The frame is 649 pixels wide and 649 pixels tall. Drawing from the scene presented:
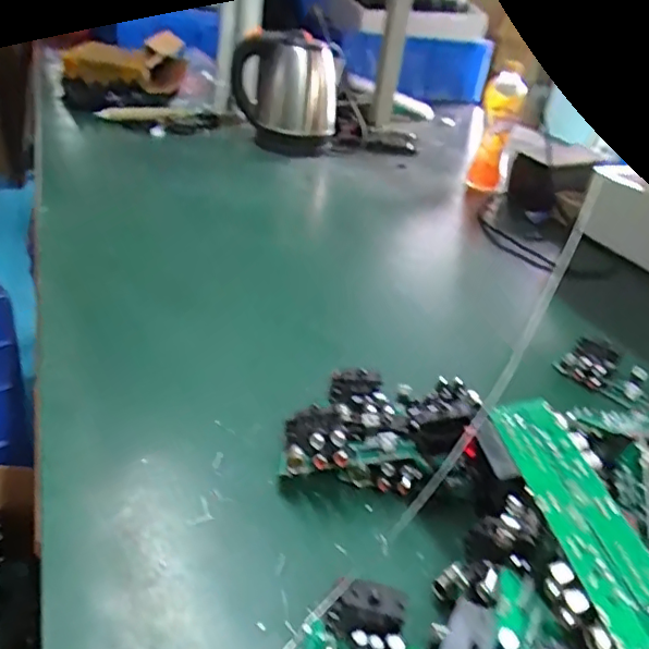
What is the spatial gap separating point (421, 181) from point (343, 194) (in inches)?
8.59

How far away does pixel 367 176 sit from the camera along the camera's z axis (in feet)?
3.515

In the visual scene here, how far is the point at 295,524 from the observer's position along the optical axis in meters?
0.400

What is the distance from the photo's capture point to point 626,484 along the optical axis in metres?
0.393

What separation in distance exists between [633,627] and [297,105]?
3.340 feet

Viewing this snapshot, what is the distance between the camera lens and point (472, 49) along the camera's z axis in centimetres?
159.0

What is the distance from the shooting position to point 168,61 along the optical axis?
133.8 cm

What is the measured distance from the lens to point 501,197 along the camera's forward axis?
110.0cm

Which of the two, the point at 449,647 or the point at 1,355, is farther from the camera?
the point at 1,355

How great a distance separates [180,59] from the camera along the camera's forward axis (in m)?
1.372

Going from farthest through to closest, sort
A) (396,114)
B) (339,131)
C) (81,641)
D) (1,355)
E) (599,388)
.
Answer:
1. (396,114)
2. (339,131)
3. (1,355)
4. (599,388)
5. (81,641)

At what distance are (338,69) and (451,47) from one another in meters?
0.636

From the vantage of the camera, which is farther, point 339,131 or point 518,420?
point 339,131

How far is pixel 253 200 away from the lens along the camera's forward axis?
106.7 cm

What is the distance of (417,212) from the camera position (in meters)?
1.214

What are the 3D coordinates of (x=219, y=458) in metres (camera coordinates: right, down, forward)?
(-0.076, 0.097, 0.438)

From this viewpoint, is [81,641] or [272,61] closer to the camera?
[81,641]

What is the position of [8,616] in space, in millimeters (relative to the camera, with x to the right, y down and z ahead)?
(-439, 405, 839)

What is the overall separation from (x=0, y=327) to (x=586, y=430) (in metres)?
0.955

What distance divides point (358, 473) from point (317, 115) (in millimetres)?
838

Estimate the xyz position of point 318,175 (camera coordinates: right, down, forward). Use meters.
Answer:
(-0.012, -0.290, 1.182)

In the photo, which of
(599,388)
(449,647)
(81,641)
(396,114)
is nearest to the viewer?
(449,647)

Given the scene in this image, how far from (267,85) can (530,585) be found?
1016 millimetres
